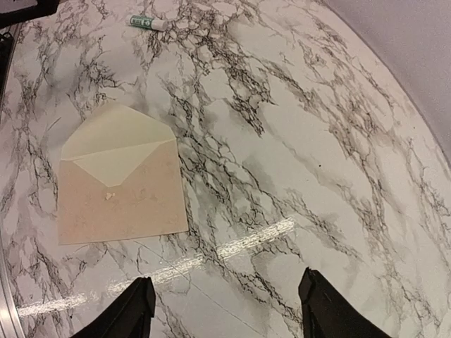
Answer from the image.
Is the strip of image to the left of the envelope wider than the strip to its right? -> no
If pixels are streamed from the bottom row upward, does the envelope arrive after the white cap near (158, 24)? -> no
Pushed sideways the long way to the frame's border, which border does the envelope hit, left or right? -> right
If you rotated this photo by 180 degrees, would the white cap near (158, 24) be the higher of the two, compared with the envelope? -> no
